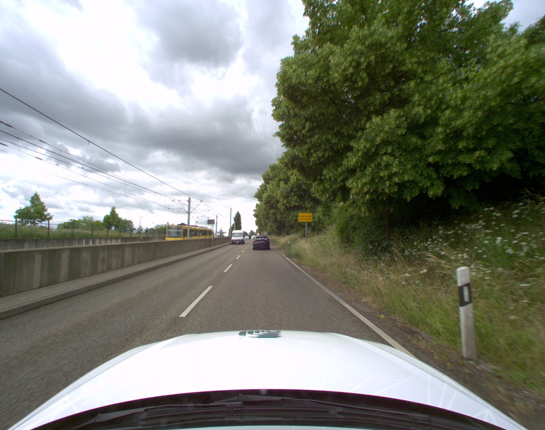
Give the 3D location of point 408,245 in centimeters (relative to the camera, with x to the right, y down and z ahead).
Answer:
(468, 105, 919)

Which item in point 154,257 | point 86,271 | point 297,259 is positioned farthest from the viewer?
point 297,259

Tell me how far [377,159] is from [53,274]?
376 inches

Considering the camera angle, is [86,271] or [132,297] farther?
[86,271]

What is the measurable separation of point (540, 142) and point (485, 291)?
479 centimetres

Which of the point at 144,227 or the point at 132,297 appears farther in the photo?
the point at 144,227

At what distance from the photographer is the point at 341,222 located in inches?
614

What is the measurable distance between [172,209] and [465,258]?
37053mm

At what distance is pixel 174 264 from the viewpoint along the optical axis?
13.5 meters

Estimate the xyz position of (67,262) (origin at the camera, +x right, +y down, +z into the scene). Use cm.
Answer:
(-628, 143, 743)

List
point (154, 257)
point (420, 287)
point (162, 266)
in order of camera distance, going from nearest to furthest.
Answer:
1. point (420, 287)
2. point (162, 266)
3. point (154, 257)

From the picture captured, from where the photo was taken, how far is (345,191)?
9120 millimetres

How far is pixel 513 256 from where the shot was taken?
5.50m

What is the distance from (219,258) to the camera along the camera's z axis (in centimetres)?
1692

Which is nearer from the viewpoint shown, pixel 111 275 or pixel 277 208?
pixel 111 275

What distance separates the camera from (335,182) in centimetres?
896

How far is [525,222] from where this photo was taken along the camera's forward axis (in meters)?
6.88

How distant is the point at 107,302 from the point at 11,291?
2.30 meters

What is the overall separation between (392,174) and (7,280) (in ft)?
31.9

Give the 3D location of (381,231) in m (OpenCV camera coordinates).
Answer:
(4.07, 0.63, 9.94)

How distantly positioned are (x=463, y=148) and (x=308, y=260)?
27.8 feet

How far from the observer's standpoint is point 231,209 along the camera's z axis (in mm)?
55644

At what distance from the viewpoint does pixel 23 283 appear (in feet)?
19.5
